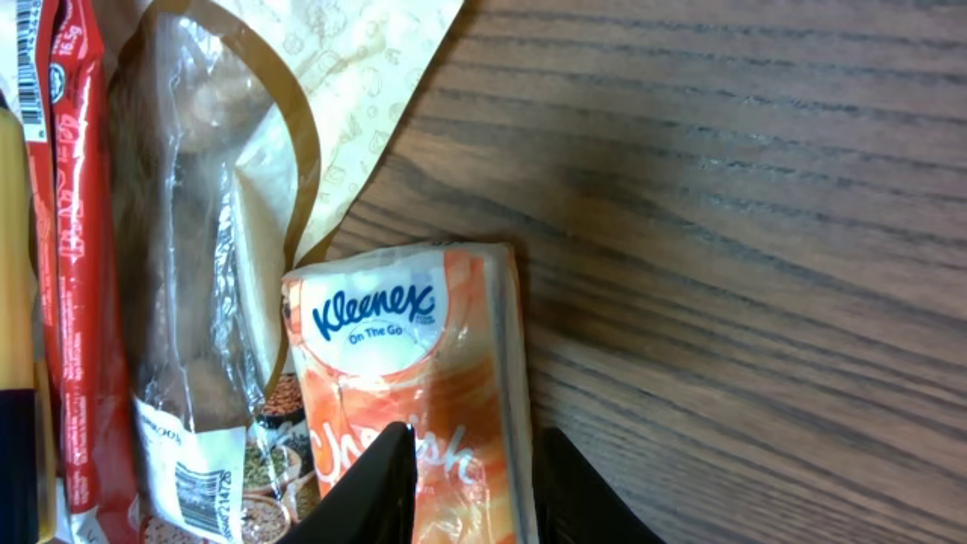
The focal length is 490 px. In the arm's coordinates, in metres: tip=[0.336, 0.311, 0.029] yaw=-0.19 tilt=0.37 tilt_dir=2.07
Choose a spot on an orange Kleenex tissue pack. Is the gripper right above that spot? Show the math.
Orange Kleenex tissue pack: at (401, 312)
Where the gripper would land: (488, 430)
Offset right in the image ~ -0.018 m
Offset up in the image ~ 0.025 m
Image right, in the arm's axes = (cos(yaw), sin(yaw)) = (cos(-0.19), sin(-0.19)) = (0.982, -0.189)
Image up, in the arm's axes = (-sin(yaw), cos(yaw)) = (0.189, 0.982)
Move = offset right * image right + offset up * image up = -0.018 * (0.982, -0.189) + 0.025 * (0.189, 0.982) = (-0.013, 0.028) m
New position = tip + move = (0.336, 0.311) + (-0.013, 0.028) = (0.323, 0.339) m
Distance to move = sqrt((-0.013)**2 + 0.028**2) = 0.031 m
Lined up (within 0.02 m)? 0.031 >= 0.02, so no
